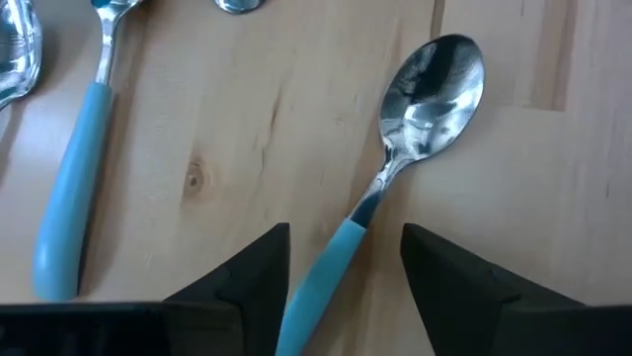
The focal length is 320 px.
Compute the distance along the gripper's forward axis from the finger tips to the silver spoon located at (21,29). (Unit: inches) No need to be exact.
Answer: 2 in.
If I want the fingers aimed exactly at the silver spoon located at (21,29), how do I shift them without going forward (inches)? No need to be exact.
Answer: Left by 5 in, then up by 3 in.
